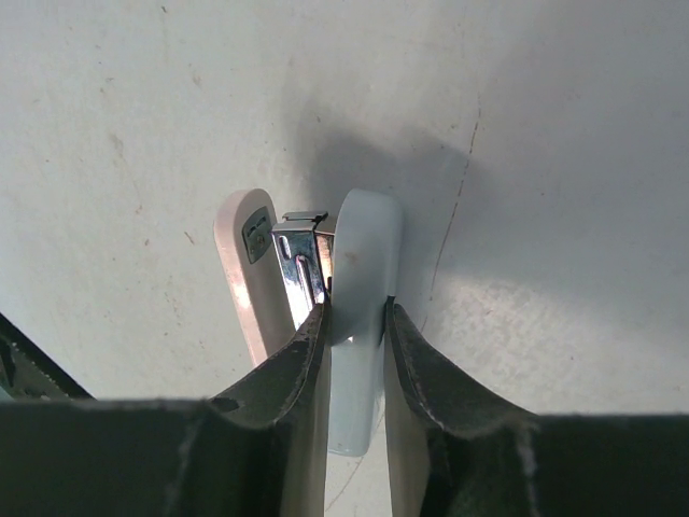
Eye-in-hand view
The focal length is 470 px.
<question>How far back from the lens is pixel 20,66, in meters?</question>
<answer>0.241 m</answer>
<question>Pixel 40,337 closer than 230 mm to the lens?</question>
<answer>no</answer>
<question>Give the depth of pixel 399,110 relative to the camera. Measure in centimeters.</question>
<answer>13.9 cm</answer>
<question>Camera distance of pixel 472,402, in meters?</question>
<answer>0.073 m</answer>
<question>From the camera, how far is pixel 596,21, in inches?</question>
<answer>4.1 in</answer>
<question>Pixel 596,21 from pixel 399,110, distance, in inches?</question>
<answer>2.2 in</answer>
